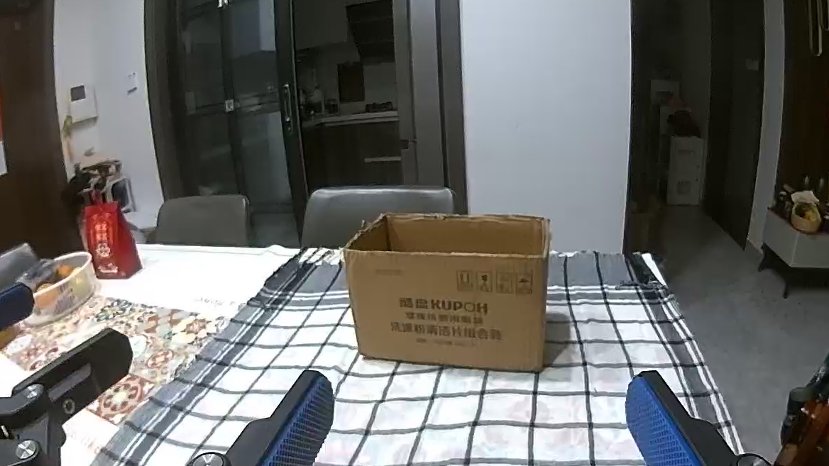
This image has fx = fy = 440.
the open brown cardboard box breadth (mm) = 230
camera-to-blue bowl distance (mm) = no blue bowl in view
